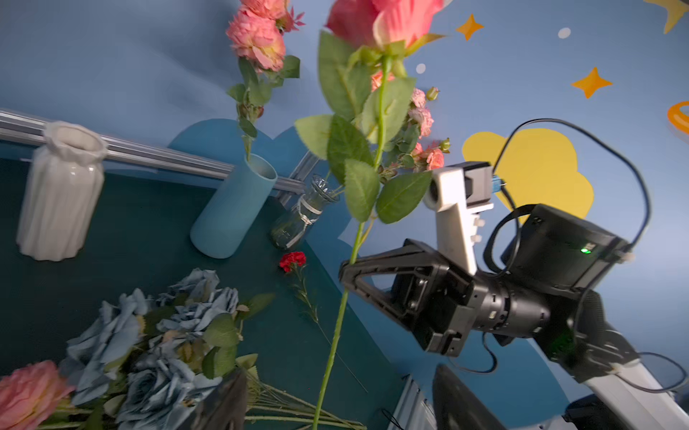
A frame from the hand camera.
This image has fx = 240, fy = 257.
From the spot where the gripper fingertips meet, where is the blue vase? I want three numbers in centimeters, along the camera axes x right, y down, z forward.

-22.9, -6.2, 37.0

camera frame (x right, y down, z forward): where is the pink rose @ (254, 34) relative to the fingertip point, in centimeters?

-10.8, -28.5, 20.9

